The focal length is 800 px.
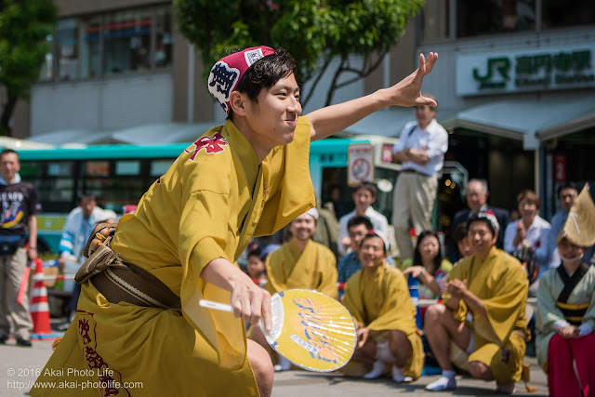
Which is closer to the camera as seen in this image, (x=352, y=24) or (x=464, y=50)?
(x=352, y=24)

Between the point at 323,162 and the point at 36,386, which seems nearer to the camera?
the point at 36,386

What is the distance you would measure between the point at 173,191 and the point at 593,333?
4116mm

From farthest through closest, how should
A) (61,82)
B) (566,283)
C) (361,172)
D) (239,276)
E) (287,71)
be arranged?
(61,82)
(361,172)
(566,283)
(287,71)
(239,276)

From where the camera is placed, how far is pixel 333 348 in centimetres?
258

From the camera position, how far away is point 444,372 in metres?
6.55

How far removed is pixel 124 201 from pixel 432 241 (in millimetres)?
8600

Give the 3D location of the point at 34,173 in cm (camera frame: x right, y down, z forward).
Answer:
(-542, -52, 1656)

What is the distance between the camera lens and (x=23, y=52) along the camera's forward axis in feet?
59.2

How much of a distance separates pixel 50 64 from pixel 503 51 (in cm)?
1333

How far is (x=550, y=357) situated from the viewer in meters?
5.78

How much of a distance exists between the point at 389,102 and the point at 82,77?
2065cm

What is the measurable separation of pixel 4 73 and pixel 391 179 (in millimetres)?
10083

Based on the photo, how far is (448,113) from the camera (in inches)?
628

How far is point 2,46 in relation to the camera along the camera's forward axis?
17.8 metres

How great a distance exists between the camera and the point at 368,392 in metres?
6.28

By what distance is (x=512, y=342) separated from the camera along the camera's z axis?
6.50m

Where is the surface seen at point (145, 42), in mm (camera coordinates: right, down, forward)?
(-4053, -4165, 21391)

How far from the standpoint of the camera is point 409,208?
29.9ft

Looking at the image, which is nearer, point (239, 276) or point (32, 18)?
point (239, 276)

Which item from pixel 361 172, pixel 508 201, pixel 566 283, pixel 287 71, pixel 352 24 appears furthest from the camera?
pixel 508 201

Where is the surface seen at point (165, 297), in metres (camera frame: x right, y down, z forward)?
(-0.44, 0.32, 2.64)

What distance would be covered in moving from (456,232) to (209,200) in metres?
5.93
